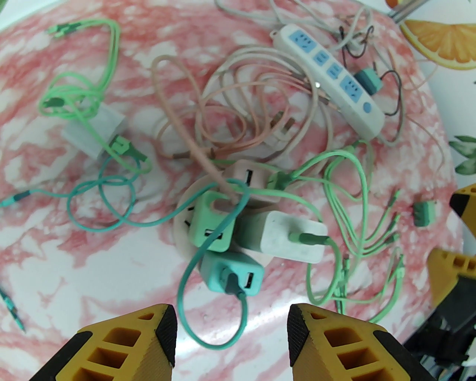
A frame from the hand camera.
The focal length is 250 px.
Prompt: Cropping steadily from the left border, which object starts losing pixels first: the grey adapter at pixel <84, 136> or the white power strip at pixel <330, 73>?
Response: The grey adapter.

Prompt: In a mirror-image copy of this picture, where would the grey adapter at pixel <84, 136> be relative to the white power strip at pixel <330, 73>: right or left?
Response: Right.

